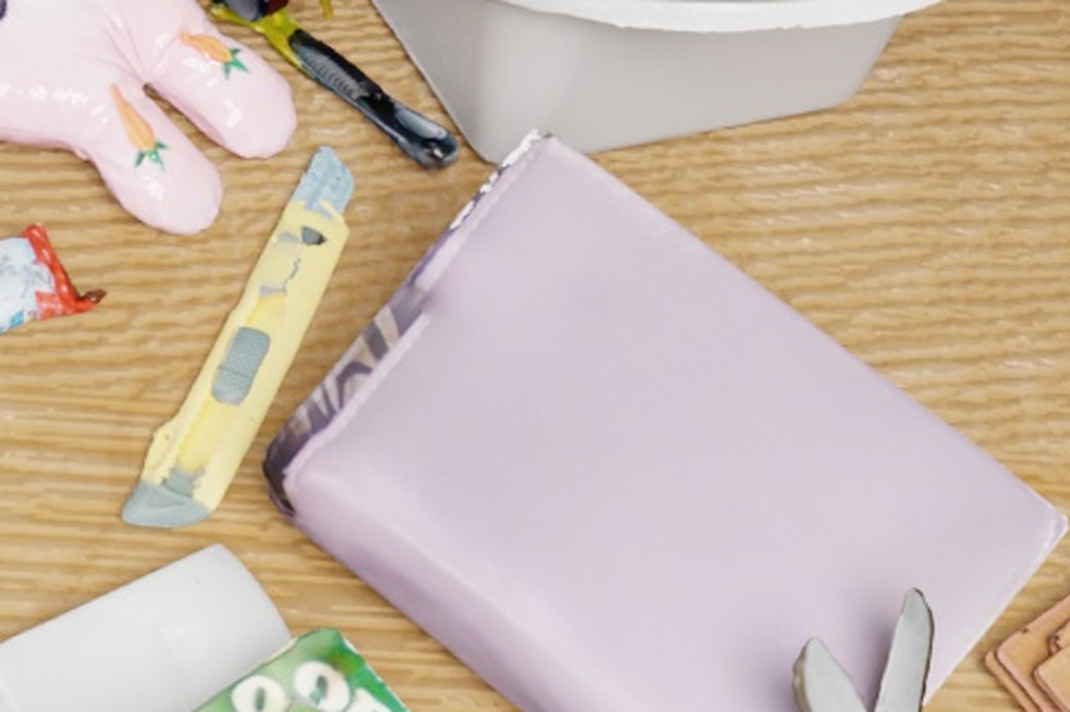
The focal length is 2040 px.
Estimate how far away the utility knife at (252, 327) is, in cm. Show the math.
Edge pixels: (351, 175), (153, 529)
Real span parallel to the image plane ≈ 13.9 cm
Apparent span = √((351 − 153)² + (529 − 175)²) = 406 px
Depth = focal length × real span / apparent span = 2040 × 13.9 / 406 = 69.8 cm
